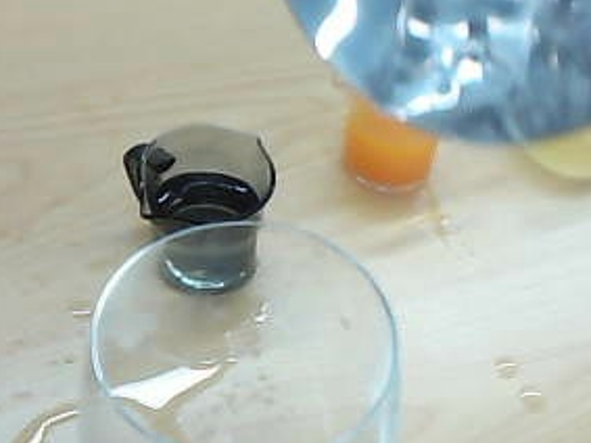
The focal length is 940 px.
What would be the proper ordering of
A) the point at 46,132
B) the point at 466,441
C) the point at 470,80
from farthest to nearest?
the point at 46,132 > the point at 466,441 > the point at 470,80

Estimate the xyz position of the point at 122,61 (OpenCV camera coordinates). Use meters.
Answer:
(-0.095, -0.088, 0.561)

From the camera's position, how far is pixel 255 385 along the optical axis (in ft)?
1.377

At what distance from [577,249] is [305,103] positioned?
175 mm

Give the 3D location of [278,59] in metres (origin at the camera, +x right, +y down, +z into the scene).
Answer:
(-0.009, -0.094, 0.577)

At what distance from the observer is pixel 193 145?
0.455 m

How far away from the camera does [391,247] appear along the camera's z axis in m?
0.490

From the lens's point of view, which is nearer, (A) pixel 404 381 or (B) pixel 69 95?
(A) pixel 404 381

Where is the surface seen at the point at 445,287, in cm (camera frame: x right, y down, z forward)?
(7.6, 3.3, 47.5)

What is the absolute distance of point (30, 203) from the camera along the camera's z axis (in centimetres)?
48.7

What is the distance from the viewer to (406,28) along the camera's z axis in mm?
174

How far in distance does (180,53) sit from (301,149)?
0.097 metres

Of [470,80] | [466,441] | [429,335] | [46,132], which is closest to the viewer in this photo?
[470,80]

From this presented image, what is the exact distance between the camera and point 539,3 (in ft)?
0.588

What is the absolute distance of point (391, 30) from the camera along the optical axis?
17.4 centimetres

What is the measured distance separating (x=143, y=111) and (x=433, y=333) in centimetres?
20.3

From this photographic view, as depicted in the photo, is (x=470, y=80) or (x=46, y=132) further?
(x=46, y=132)

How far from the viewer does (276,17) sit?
60.2cm

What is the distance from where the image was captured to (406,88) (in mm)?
170

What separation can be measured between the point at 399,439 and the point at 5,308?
0.187 m

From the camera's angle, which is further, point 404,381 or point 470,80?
point 404,381

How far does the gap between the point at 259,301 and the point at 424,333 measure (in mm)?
81

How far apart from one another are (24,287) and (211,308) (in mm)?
87
